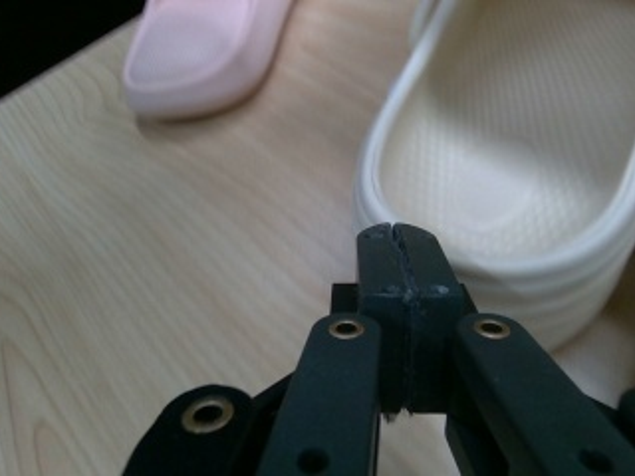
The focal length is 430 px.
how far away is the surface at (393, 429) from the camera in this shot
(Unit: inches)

Somewhere near 5.3 in.

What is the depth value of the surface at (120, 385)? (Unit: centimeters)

The camera is 17.7 cm from the surface at (120, 385).

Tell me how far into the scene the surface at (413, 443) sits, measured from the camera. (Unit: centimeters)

13.5 cm or so.

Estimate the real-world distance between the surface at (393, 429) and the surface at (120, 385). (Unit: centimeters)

11.0 cm

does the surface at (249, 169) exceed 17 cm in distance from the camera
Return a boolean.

True

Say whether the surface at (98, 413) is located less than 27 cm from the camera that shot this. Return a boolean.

True

